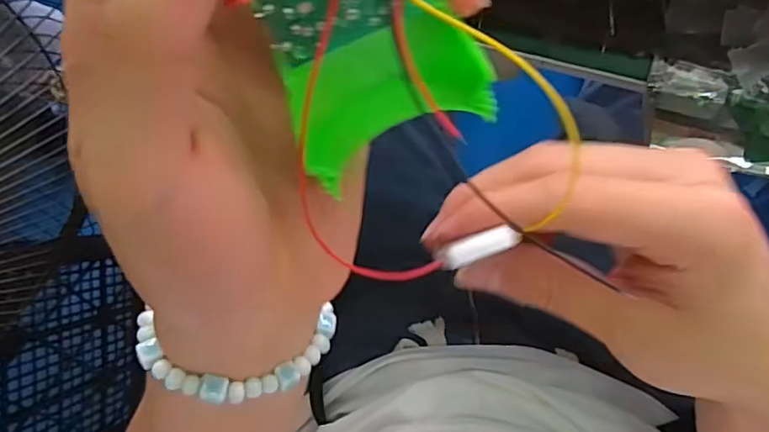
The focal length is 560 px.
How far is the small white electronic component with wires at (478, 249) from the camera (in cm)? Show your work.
Endpoints: (440, 261), (517, 231)
Actual size ~ 2.5 cm
Size in the image = sqrt((517 - 440)**2 + (261 - 231)**2) = 83 px
Distance from the camera = focal length * actual size / size in the image = 560 * 2.5 / 83 = 16.9 cm
